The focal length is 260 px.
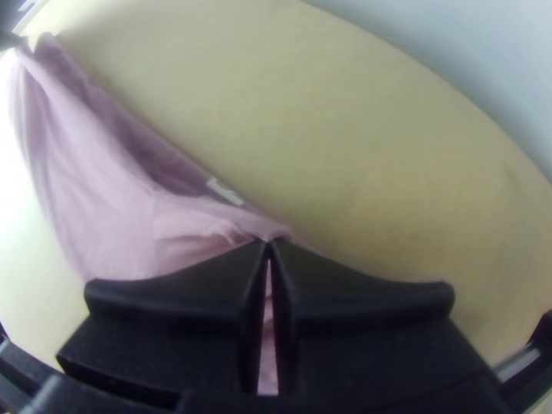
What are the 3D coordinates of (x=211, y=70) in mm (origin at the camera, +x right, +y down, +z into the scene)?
(-56, -118, 204)

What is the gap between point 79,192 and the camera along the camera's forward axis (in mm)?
180

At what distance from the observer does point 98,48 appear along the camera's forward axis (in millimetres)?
224

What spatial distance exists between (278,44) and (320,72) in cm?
5.0

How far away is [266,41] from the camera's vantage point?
0.21m

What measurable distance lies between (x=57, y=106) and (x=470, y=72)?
1.589 ft

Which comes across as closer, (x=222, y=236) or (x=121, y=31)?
(x=222, y=236)

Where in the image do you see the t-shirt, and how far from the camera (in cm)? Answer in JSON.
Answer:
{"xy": [110, 221], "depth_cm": 17.6}

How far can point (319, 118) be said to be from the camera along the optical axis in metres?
0.19

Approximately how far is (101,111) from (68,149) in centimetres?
4.9

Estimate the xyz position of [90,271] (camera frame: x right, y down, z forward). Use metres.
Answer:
(-0.156, 0.060, 0.179)

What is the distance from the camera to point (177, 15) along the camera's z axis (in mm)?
221

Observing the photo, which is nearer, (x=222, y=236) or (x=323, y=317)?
(x=323, y=317)

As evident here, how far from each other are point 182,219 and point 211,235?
0.02m

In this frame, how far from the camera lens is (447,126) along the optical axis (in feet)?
0.60

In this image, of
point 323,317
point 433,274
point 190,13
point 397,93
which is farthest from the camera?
point 190,13

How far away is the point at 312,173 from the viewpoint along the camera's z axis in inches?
7.28

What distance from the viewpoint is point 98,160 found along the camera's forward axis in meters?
0.18
